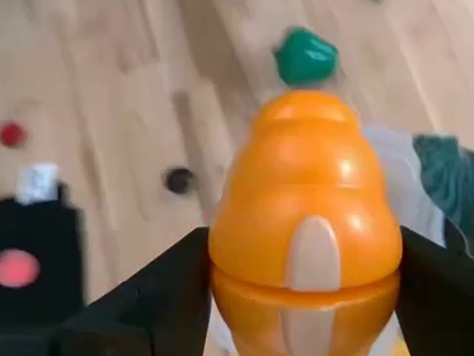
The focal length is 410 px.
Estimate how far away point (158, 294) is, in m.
0.070
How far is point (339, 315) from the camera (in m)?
0.081
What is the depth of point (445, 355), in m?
0.076
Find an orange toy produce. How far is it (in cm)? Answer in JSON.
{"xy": [304, 233], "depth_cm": 7.9}
